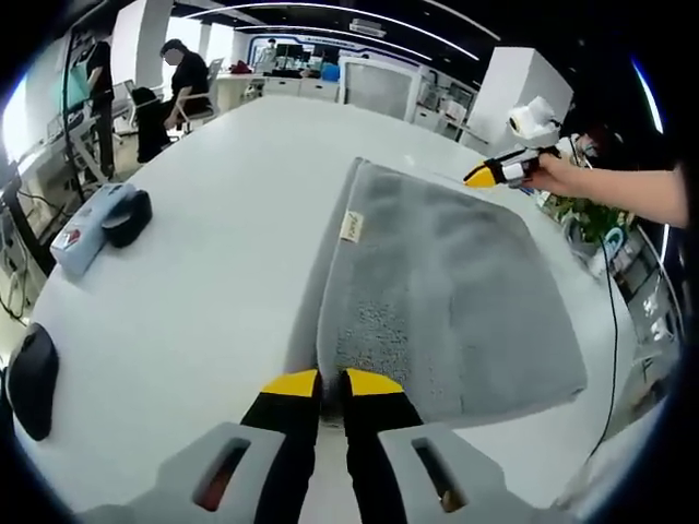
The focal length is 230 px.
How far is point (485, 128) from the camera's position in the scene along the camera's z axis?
259.7 centimetres

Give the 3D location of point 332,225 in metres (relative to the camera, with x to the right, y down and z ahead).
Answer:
(-0.007, -0.039, 0.220)

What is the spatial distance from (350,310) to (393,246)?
8.6 cm

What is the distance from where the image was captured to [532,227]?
41.6 centimetres

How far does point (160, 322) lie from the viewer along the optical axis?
4.62 inches

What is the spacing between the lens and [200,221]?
7.33 inches

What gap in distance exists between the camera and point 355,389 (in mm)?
85

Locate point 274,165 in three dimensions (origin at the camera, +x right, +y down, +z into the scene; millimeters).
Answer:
(-89, -136, 284)

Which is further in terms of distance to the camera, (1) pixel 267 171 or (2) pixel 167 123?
(2) pixel 167 123

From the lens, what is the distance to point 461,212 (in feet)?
0.95

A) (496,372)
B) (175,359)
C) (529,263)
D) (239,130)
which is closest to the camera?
(175,359)

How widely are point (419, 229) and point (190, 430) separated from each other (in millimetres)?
263

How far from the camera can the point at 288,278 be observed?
0.17 m

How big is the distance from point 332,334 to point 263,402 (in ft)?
0.23

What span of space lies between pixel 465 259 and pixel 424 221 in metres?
0.07

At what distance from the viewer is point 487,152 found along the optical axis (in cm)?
259.2

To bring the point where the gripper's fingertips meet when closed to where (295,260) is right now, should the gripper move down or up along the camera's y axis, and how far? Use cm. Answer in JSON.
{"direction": "up", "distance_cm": 5.5}

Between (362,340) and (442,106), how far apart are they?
12.946 feet

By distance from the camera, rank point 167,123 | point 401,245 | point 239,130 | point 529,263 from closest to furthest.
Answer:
point 401,245
point 529,263
point 239,130
point 167,123

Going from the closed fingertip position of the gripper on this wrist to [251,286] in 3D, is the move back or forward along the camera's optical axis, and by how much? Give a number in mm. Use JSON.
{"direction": "forward", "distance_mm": 32}

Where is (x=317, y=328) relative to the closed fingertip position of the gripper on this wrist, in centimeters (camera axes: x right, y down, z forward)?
(-1.2, -1.0, 2.1)

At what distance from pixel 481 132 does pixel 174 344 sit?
411.4 centimetres

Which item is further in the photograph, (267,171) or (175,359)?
(267,171)

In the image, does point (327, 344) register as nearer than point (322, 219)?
Yes

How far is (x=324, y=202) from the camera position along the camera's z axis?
0.24 meters

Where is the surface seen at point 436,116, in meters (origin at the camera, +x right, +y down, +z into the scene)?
(1.143, -1.778, 2.156)

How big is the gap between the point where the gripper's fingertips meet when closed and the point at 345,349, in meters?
0.009
